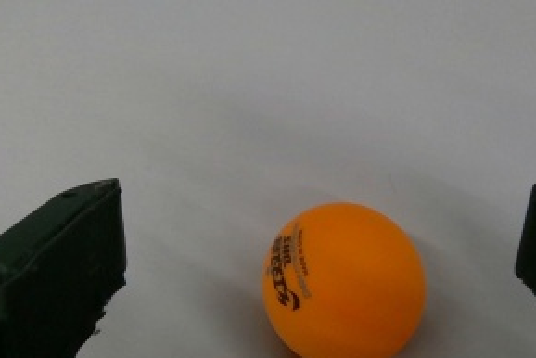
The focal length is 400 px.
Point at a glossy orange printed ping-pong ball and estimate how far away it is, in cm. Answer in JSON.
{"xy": [345, 286], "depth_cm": 8.8}
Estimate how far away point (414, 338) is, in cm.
11.4
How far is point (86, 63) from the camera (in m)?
0.173
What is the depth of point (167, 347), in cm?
11.3
